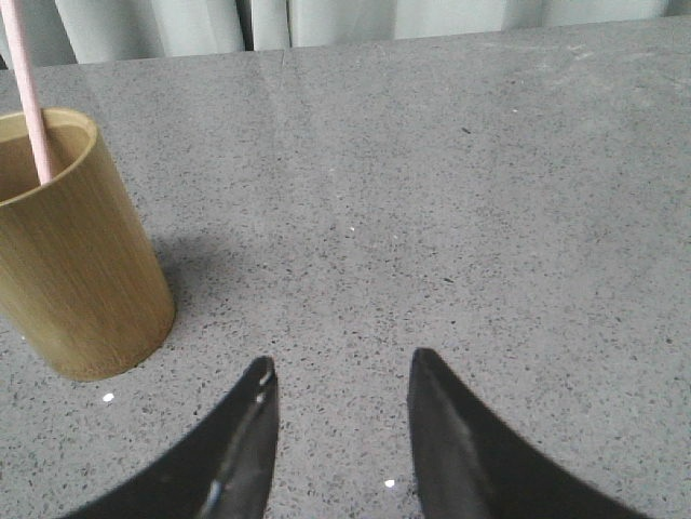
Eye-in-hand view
Distance from camera: which is greater, point (600, 473) or point (592, 308)? Tell me briefly.
I'd go with point (592, 308).
Does the gap between the lens and point (406, 147) exceed 59 cm?
No.
How much further from the lens than point (594, 239) is point (365, 156) (centimetres)? Tell me briefly.
Looks like 8.5 cm.
How far does the camera sit from point (519, 327) (centimetres)? Tell me briefly.
That's 31.2 cm.
Please report the distance between the lens and point (340, 362). Measure in centimetres. Tell me briefly.
Roughly 30.3 cm.
